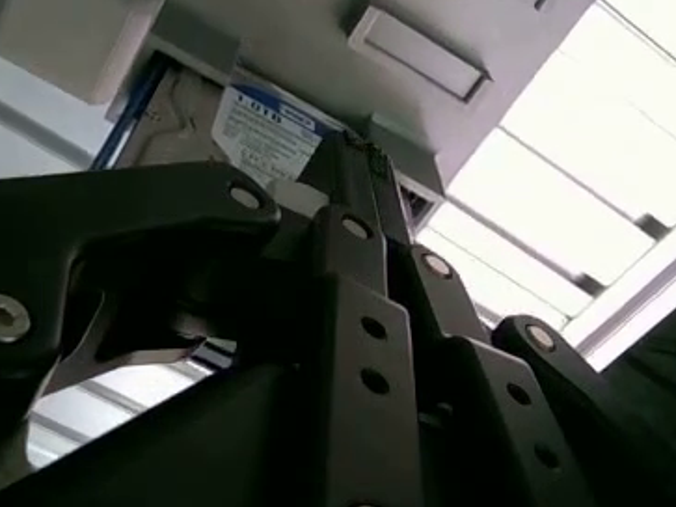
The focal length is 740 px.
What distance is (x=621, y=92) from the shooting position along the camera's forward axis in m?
0.308

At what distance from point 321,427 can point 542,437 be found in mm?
31

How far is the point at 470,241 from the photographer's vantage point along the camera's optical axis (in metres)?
0.347

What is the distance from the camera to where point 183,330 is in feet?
0.360

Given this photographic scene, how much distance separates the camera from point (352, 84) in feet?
0.966

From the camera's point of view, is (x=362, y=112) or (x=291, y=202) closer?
(x=291, y=202)

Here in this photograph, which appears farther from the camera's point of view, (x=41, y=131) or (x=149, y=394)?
(x=149, y=394)

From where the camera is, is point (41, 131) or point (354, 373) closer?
point (354, 373)

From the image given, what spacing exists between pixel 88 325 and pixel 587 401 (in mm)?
73

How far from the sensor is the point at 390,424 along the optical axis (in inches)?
3.16

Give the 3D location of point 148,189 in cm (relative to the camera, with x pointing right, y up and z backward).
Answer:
(-2.8, 0.9, -10.5)

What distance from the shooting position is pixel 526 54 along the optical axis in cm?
29.0

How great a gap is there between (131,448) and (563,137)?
0.282 meters

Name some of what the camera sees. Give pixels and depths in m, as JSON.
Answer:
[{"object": "label", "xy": [267, 127], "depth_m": 0.253}]

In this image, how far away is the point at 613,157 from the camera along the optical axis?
0.324m

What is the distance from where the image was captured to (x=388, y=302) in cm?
10.3

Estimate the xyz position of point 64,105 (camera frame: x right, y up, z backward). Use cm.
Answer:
(-11.6, 6.3, -30.3)

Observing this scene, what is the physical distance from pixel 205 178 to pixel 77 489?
6.0cm
